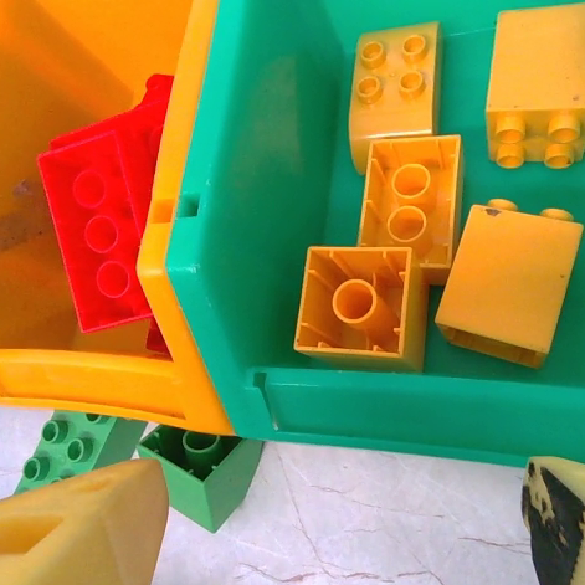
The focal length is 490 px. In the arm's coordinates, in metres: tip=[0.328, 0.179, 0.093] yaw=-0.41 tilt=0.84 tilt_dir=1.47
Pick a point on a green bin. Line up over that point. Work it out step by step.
Green bin: at (441, 429)
Going straight down, the gripper lands at: (419, 474)
Gap right in the picture: about 0.013 m
Gap up in the picture: about 0.012 m
Picture right, in the arm's axes = (cos(yaw), sin(yaw)) = (cos(-0.41), sin(-0.41)) = (0.917, -0.399)
Picture up, in the arm's axes = (-sin(yaw), cos(yaw)) = (0.399, 0.917)
Move = gap right * picture right + gap up * picture up = 0.013 * (0.917, -0.399) + 0.012 * (0.399, 0.917) = (0.017, 0.006) m
Goal = tip + move = (0.328, 0.179) + (0.017, 0.006) = (0.345, 0.185) m
Distance to move = sqrt(0.017^2 + 0.006^2) = 0.018 m
Lined up before the move (within 0.02 m)? 0.018 < 0.02, so yes
